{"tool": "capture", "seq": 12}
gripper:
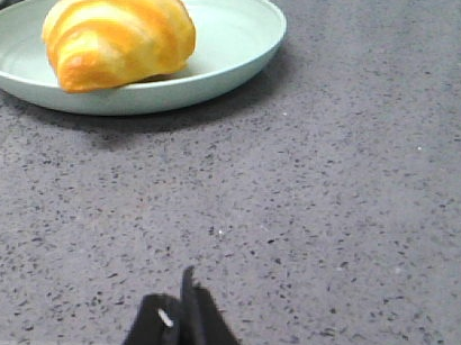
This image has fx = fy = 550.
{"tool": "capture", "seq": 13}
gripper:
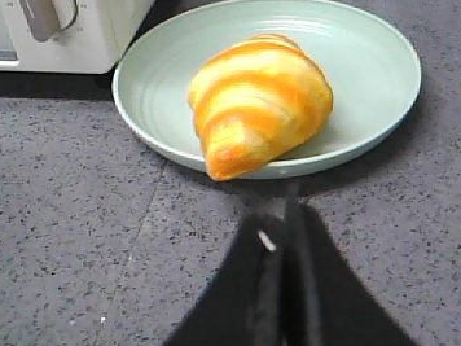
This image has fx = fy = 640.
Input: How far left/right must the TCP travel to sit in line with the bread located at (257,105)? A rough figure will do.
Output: Left: 11 millimetres.
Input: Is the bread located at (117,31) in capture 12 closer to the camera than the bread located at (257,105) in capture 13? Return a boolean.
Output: True
